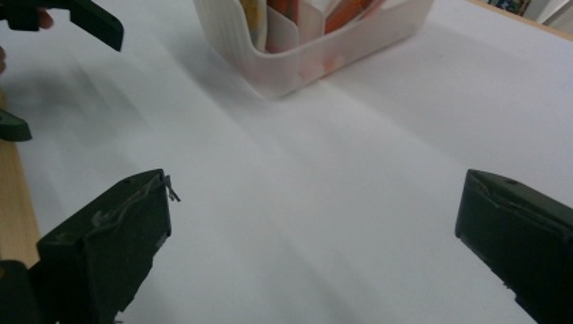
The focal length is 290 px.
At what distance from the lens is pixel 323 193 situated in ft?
0.679

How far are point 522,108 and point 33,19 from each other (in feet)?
1.275

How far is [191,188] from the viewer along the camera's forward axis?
21.0 cm

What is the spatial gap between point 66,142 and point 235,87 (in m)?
0.147

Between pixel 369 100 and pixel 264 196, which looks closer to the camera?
pixel 264 196

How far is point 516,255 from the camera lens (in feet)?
0.224

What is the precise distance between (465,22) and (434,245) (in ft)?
0.953

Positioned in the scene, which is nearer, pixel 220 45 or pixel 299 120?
pixel 299 120

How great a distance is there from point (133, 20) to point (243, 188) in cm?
27.9

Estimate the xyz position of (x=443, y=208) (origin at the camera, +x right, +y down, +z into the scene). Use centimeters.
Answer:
(10.7, 3.2, 19.9)

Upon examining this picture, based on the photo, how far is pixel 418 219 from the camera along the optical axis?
0.194 m

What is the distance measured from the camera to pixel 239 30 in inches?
8.71

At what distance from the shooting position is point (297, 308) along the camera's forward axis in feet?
0.537

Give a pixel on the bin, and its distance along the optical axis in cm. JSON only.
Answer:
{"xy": [303, 46], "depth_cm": 22.4}

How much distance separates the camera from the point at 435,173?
8.50 inches

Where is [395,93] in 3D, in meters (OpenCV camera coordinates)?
(0.100, -0.062, 0.268)

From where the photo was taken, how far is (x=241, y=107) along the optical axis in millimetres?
259

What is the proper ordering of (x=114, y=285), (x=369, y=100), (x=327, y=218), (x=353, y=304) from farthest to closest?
1. (x=369, y=100)
2. (x=327, y=218)
3. (x=353, y=304)
4. (x=114, y=285)
